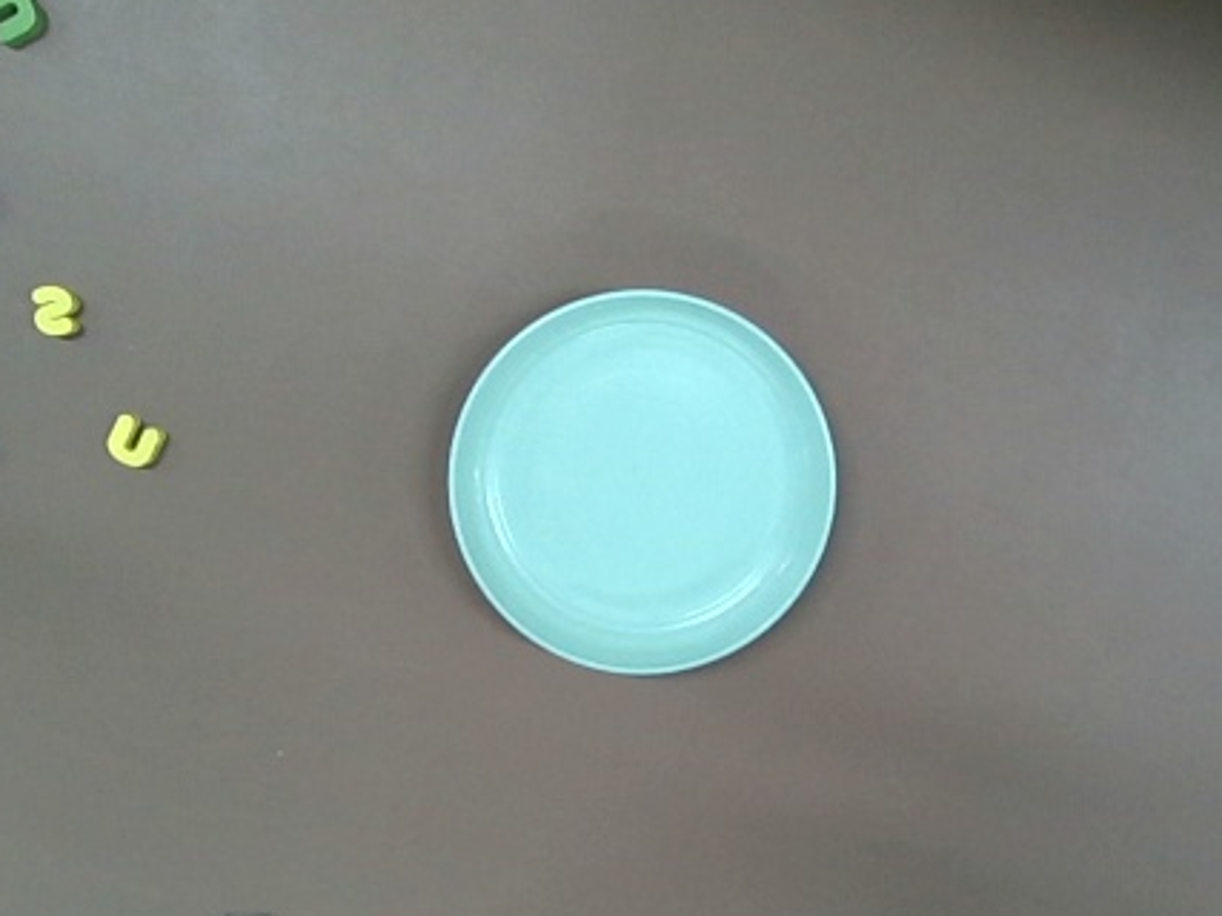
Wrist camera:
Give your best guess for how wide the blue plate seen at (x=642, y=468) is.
19.9 centimeters
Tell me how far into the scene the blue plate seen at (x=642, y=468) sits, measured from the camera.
58.8 centimeters
